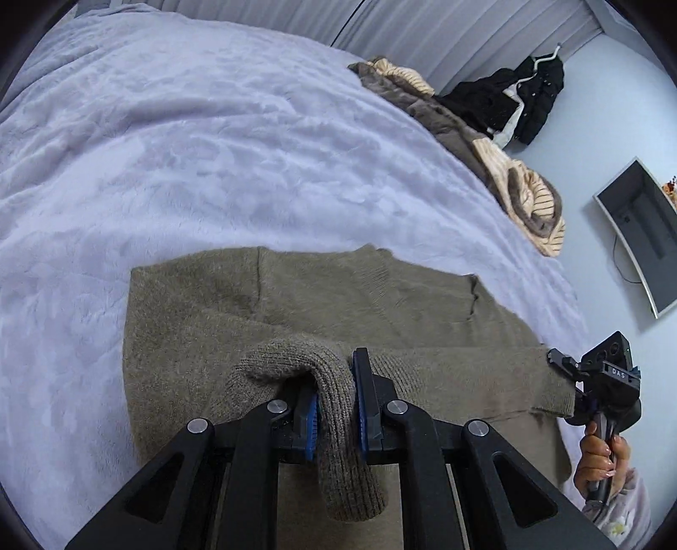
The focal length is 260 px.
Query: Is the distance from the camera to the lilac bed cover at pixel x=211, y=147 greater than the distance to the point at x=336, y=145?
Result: No
